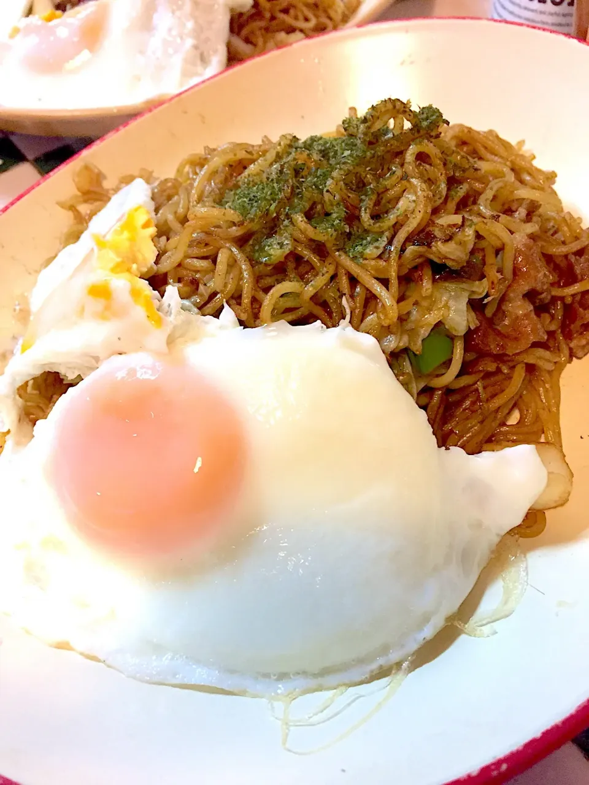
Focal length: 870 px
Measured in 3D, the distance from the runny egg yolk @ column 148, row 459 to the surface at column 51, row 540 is three centimetres.
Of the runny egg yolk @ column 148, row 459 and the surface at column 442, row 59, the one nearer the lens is the runny egg yolk @ column 148, row 459.
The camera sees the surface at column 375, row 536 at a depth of sixteen centimetres.
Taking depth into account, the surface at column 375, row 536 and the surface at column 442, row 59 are fourteen centimetres apart.
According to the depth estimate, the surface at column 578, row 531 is eighteen centimetres from the camera.
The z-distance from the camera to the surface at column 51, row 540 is eighteen centimetres.
